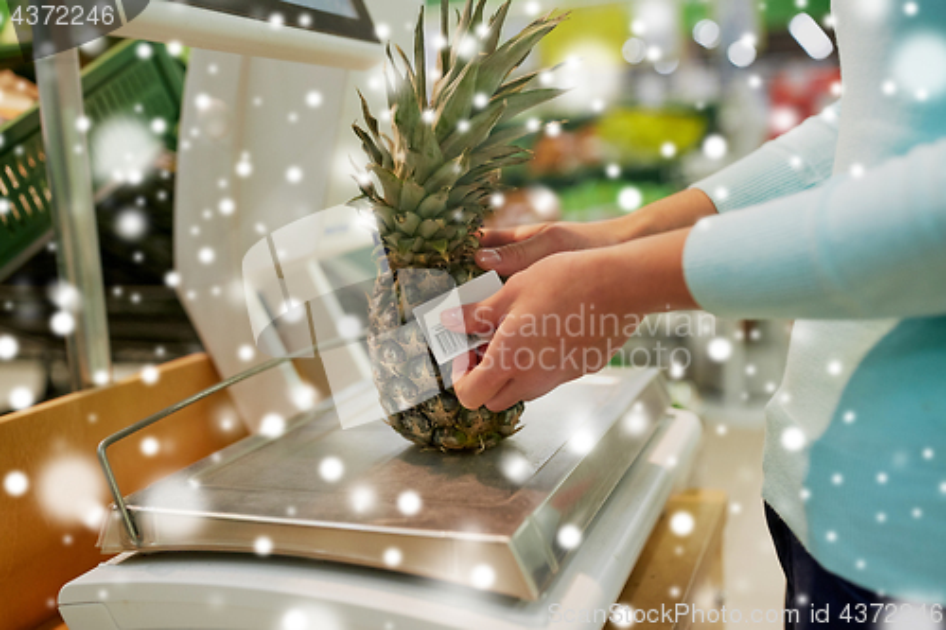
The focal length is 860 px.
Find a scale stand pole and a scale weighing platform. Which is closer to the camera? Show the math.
Scale stand pole: pixel (74, 216), depth ≈ 75.6 cm
Scale weighing platform: pixel (400, 523), depth ≈ 56.3 cm
Compare the depths: 56.3 < 75.6
Closer to the camera: scale weighing platform
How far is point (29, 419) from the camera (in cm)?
69.7
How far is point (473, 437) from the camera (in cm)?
66.3
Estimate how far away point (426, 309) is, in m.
0.64
